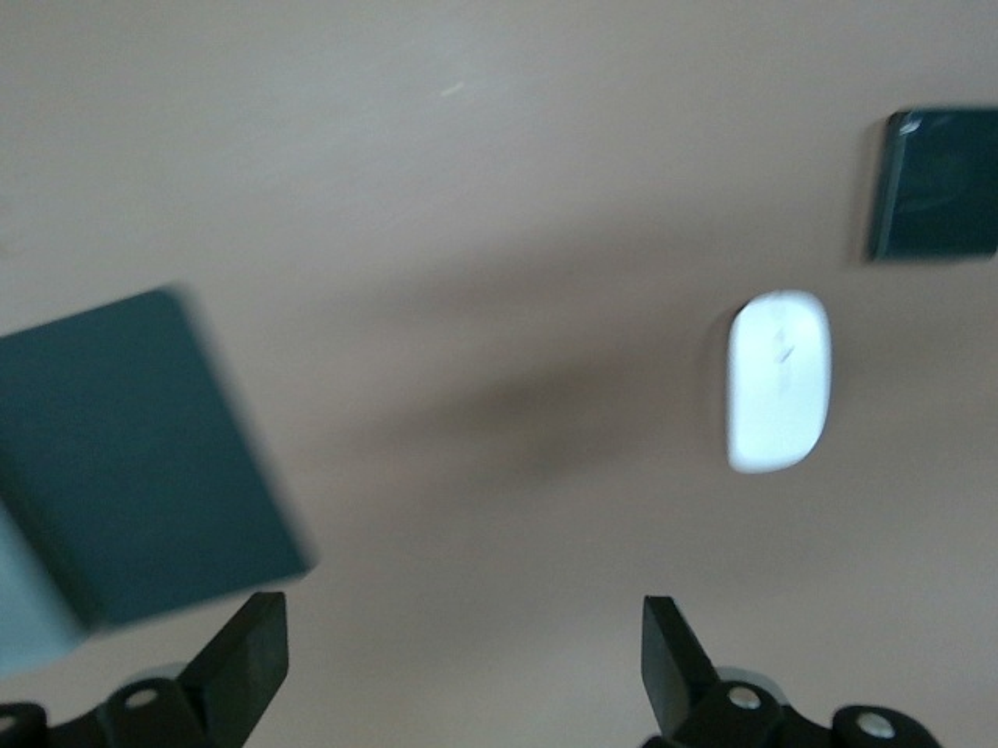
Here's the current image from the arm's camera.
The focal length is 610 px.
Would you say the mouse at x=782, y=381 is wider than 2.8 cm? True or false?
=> True.
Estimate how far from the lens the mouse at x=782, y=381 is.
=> That's 37.3 cm.
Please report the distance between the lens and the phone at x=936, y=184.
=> That's 34.9 cm.
